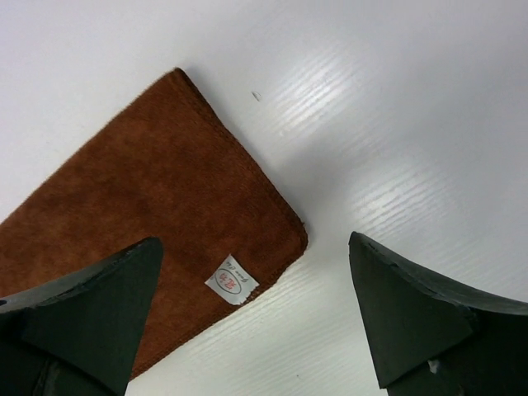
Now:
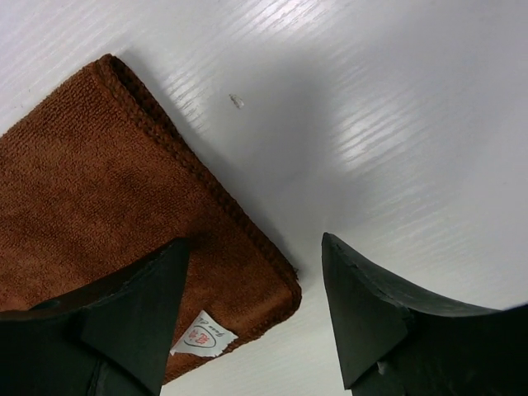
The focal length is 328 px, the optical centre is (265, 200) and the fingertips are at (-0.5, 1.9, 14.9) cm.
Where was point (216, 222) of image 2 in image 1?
[242, 179]
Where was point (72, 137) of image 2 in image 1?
[151, 118]
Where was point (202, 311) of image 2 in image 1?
[230, 256]
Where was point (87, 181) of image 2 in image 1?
[155, 153]
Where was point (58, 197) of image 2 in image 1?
[135, 166]
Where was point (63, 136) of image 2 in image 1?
[145, 118]
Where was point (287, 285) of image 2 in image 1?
[296, 231]
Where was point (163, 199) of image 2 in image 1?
[206, 163]
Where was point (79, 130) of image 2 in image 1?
[156, 113]
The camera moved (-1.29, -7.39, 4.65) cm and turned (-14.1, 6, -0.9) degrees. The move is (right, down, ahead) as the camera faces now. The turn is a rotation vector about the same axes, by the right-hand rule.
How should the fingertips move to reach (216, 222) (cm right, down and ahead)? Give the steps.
Same point in image 1: (242, 179)
Lens distortion: small
Corrected for the turn = (242, 179) rotated by (14.1, -6, 0.9) degrees = (206, 93)
Parallax in y = 93 - 222 = -129 px
Pixels from centre = 93 - 200 = -107 px
Depth = (focal length × move down - pixels from centre × move ahead) / parallax = (328 × (-7.39) - (-107) × 4.65) / (-129) = (-2423.92 - (-497.55)) / (-129) = -1926.37 / (-129) = 14.9 cm
Right of the camera = (x - centre x) × depth / focal length = (216 - 265) × 14.9 / 328 = -2.2 cm
Down from the camera = (y - centre y) × depth / focal length = (222 - 200) × 14.9 / 328 = 1.0 cm
Offset = (right, down, depth) - fingertips = (-2.2, 1.0, 14.9) - (-0.5, 1.9, 14.9) = (-1.7, -0.9, 0.0) cm
Would closing now pinch that exact spot? maybe
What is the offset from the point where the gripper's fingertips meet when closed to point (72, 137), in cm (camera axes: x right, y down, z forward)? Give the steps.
Same point in image 1: (151, 118)
Lens distortion: small
Corrected for the turn = (151, 118) rotated by (14.1, -6, 0.9) degrees = (99, 16)
Parallax in y = 16 - 137 = -121 px
Pixels from centre = 16 - 200 = -184 px
Depth = (focal length × move down - pixels from centre × move ahead) / parallax = (328 × (-7.39) - (-184) × 4.65) / (-121) = (-2423.92 - (-855.6)) / (-121) = -1568.32 / (-121) = 13.0 cm
Right of the camera = (x - centre x) × depth / focal length = (72 - 265) × 13.0 / 328 = -7.6 cm
Down from the camera = (y - centre y) × depth / focal length = (137 - 200) × 13.0 / 328 = -2.5 cm
Offset = (right, down, depth) - fingertips = (-7.6, -2.5, 13.0) - (-0.5, 1.9, 14.9) = (-7.1, -4.4, -1.9) cm
Would closing now pinch that exact spot? no
